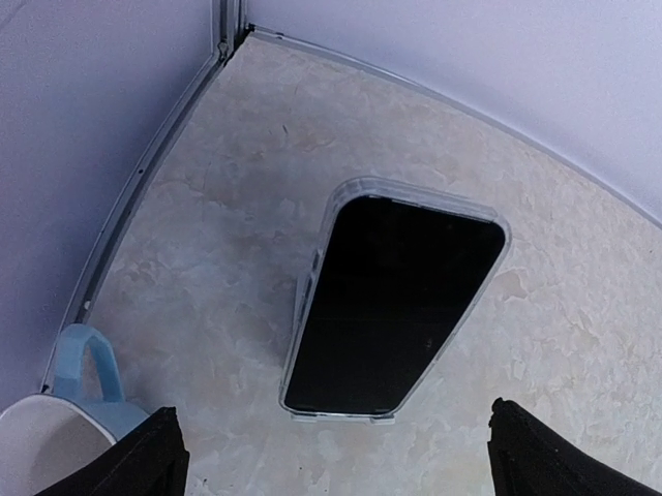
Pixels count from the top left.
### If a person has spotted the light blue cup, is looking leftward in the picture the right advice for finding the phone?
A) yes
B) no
B) no

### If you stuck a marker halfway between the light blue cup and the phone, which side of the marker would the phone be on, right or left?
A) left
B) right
B) right

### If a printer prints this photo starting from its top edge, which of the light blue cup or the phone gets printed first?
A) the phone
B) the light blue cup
A) the phone

